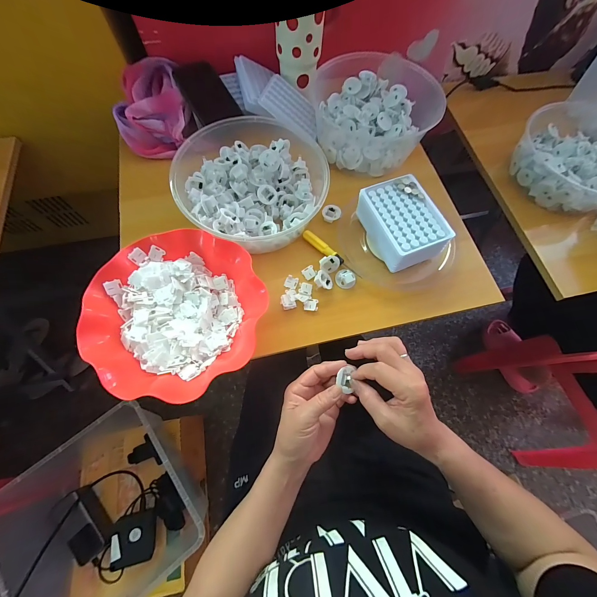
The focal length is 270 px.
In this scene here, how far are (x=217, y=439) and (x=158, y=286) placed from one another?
0.675m

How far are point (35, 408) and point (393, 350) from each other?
1.165 m

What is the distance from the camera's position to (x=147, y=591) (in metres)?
0.448

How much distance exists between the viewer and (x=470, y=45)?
61.8 cm

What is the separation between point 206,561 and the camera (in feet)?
1.044

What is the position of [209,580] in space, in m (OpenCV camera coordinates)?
(-0.099, 0.315, 0.298)

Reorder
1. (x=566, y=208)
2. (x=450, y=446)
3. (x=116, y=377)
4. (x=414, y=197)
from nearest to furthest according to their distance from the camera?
(x=450, y=446)
(x=116, y=377)
(x=414, y=197)
(x=566, y=208)

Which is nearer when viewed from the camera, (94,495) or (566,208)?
(566,208)

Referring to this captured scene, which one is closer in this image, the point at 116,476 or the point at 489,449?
the point at 116,476

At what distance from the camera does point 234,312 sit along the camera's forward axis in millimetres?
387

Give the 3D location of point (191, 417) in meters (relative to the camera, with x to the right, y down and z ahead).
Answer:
(-0.328, 0.364, 0.818)

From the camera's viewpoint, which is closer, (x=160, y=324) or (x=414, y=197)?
(x=160, y=324)

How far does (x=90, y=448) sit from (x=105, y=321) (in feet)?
1.602

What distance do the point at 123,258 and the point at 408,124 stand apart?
1.770 ft

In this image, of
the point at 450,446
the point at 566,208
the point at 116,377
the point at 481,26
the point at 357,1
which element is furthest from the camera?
the point at 357,1

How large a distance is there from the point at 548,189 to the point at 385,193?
0.354 meters

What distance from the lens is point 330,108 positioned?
1.661 ft

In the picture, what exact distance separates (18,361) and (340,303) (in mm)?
1079

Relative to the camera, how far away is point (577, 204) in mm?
511

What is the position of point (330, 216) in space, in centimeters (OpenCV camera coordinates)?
(5.5, -14.3, 46.4)

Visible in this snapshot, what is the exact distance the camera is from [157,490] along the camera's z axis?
59.4cm

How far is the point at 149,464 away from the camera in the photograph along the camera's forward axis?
63.0cm

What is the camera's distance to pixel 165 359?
345 mm
